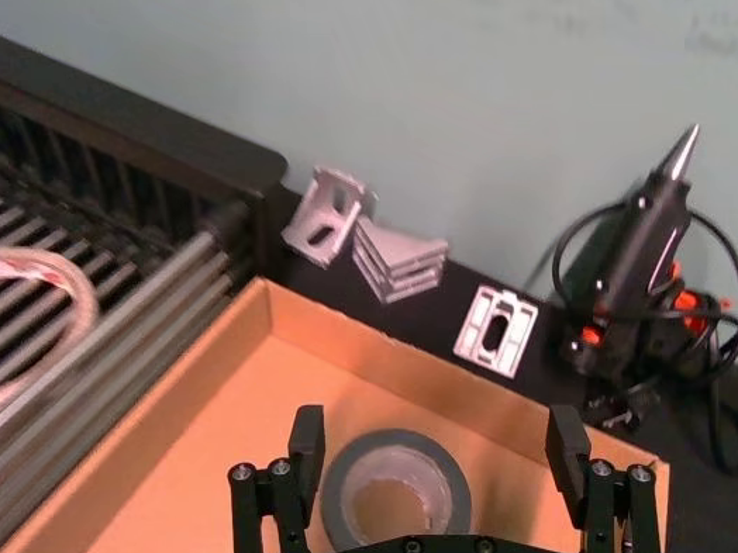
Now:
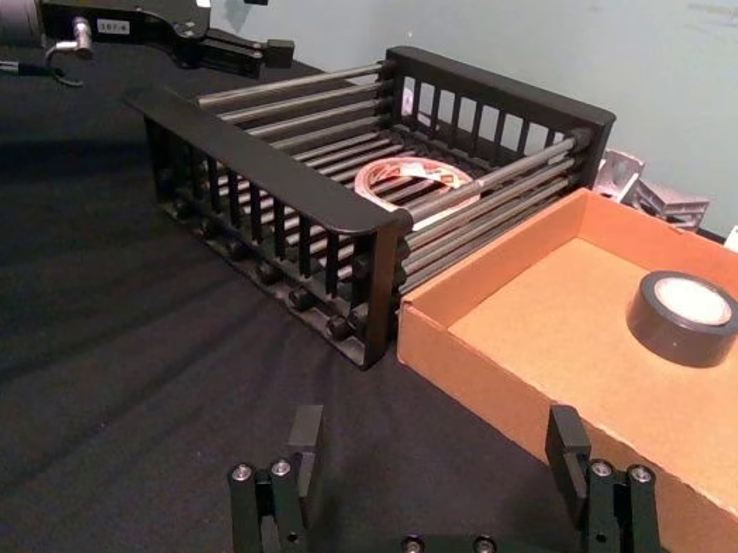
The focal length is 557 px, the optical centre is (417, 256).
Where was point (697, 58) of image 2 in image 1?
[412, 37]
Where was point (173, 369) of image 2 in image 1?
out of view
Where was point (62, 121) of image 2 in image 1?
out of view
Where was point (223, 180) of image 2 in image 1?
out of view
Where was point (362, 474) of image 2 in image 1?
out of view
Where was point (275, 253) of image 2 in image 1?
out of view
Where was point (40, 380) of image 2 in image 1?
out of view
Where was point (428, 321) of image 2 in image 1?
out of view
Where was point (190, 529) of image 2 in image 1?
out of view
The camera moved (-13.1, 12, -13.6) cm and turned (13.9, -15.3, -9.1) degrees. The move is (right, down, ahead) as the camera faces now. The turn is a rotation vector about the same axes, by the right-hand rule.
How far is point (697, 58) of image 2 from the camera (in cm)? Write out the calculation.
Match in image 1: (412, 37)
Lens distortion: small
Corrected for the turn = (412, 37) rotated by (-13.9, 15.3, 9.1) degrees = (584, 190)
Shift in y = 190 − 58 = 132 px
Pixels from centre = 190 − 256 = -66 px
Depth = (focal length × move down − pixels from centre × move ahead) ÷ shift = (557 × 12 − (-66) × (-13.6)) ÷ 132 = (6684 − 897.6) ÷ 132 = 5786.4 ÷ 132 = 43.8 cm
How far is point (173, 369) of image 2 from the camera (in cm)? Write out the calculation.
Match in image 1: out of view, so can't triangulate
Depth ≈ 27.3 cm
